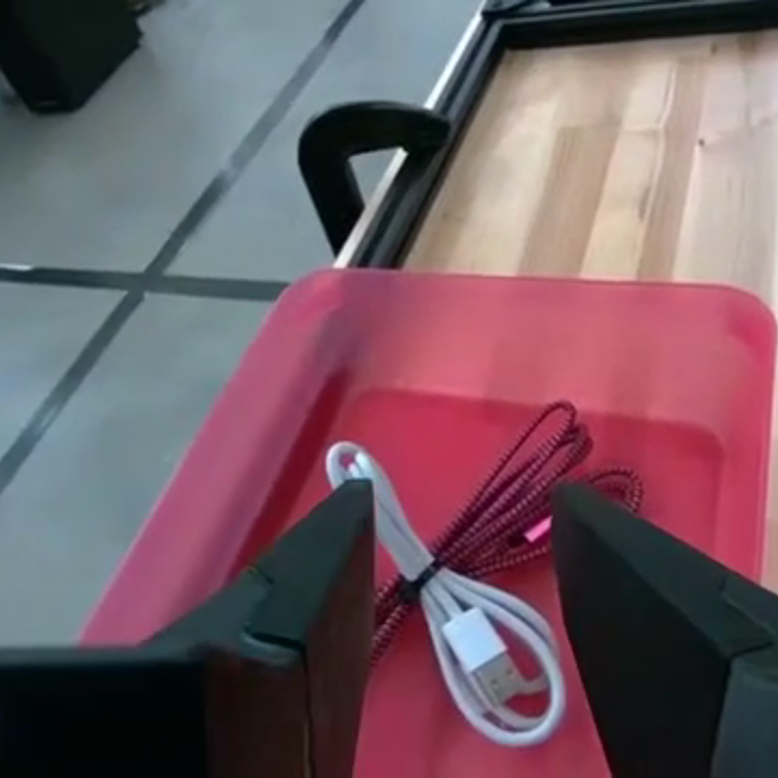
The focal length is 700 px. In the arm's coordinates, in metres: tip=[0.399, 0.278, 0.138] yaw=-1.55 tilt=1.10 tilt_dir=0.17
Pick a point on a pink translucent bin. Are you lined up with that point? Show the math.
Pink translucent bin: at (409, 364)
Going straight down, the gripper lands at: (581, 755)
Error right in the picture ≈ -0.051 m
Error up in the picture ≈ 0.162 m
Picture right, in the arm's axes = (cos(yaw), sin(yaw)) = (cos(-1.55), sin(-1.55)) = (0.021, -1.000)
Picture up, in the arm's axes = (-sin(yaw), cos(yaw)) = (1.000, 0.021)
Move = error right × picture right + error up × picture up = -0.051 × (0.021, -1.000) + 0.162 × (1.000, 0.021) = (0.161, 0.054) m
Goal = tip + move = (0.399, 0.278) + (0.161, 0.054) = (0.560, 0.332) m
Distance to move = √(0.161² + 0.054²) = 0.170 m
Lined up (within 0.02 m)? 0.170 ≥ 0.02, so no
